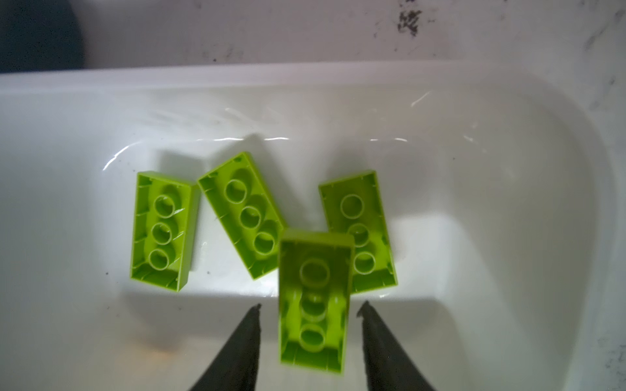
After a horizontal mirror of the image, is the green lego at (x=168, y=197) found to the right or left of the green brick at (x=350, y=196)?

right

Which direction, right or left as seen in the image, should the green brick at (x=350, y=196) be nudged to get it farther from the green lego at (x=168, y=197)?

right

